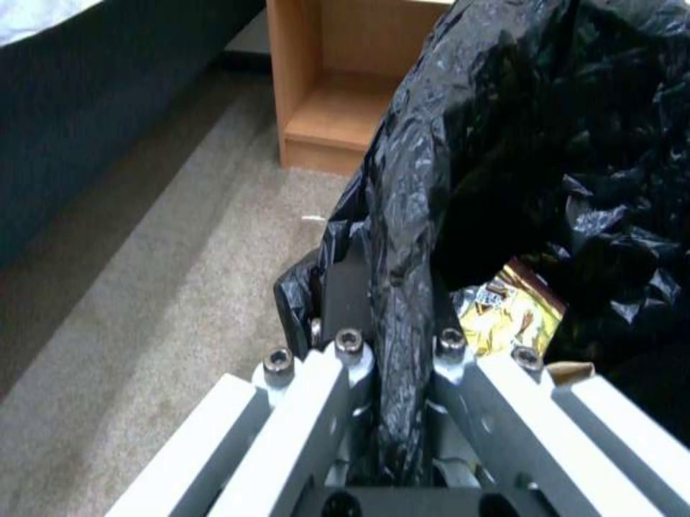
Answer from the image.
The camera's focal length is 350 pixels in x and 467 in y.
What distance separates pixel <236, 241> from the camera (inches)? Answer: Close to 26 in.
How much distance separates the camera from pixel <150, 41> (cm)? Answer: I'd estimate 48 cm.
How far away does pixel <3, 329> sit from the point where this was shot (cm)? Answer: I'd estimate 53 cm.
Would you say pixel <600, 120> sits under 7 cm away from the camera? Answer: No.
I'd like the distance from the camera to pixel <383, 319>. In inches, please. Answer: 4 in or so.
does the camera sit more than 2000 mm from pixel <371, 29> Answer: No.
